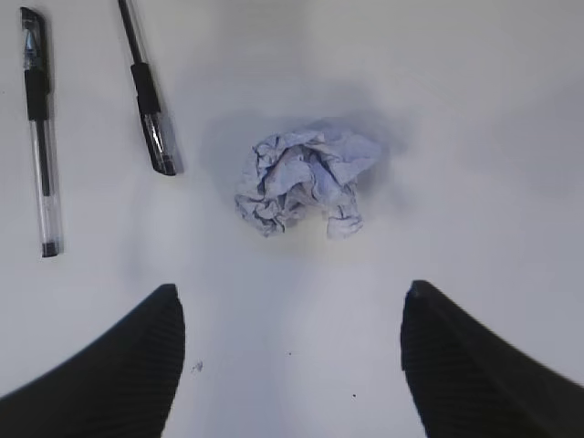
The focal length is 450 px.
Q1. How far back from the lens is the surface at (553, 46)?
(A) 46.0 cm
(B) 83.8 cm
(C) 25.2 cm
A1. C

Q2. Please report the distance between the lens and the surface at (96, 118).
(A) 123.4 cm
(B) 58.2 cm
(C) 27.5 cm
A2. C

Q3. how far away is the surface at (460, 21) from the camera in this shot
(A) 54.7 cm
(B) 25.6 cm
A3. B

